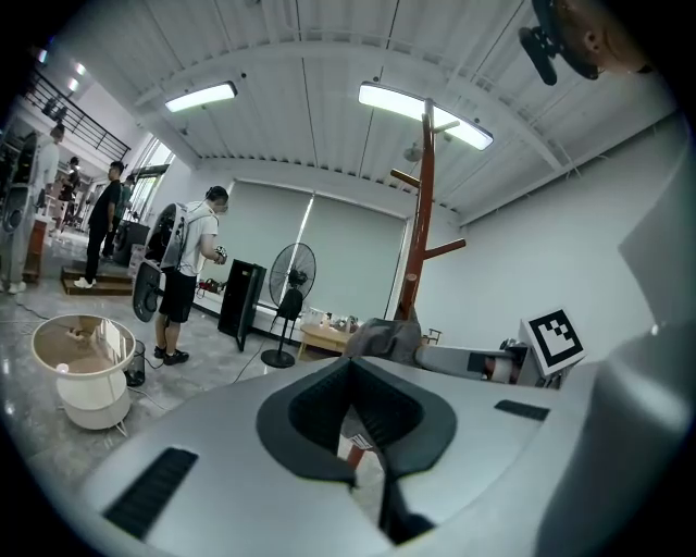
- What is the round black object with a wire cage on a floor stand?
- A standing electric fan
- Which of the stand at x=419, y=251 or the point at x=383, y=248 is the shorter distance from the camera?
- the stand at x=419, y=251
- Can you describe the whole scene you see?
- Your dark gripper jaws and pale gripper body fill the bottom of the view, with a black-and-white square marker off to the right. Beyond them is a large white room with a ribbed ceiling, bright lights and a grey tiled floor, where a person in a white top and black shorts stands wearing a backpack-like device. Other people stand further back on the left, and there is a round-topped table, a fan and a reddish-brown wooden rack.
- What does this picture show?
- It shows a fisheye view from your gripper of a bright room with several people, a round table, a fan and a wooden coat rack.
